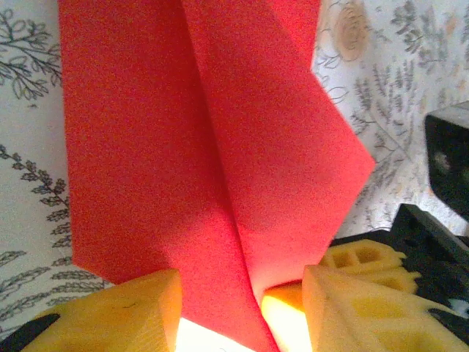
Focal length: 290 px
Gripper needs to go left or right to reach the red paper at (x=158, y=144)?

Left, judging by the image.

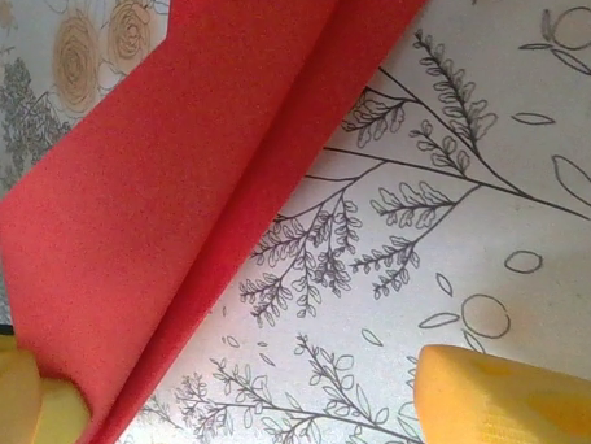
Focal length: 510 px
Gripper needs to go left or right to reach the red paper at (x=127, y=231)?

Left, judging by the image.

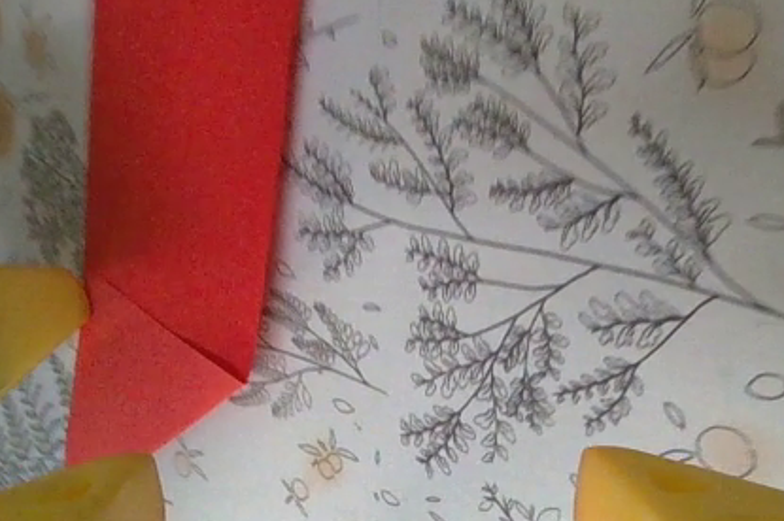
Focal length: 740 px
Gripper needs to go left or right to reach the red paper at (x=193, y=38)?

Left, judging by the image.

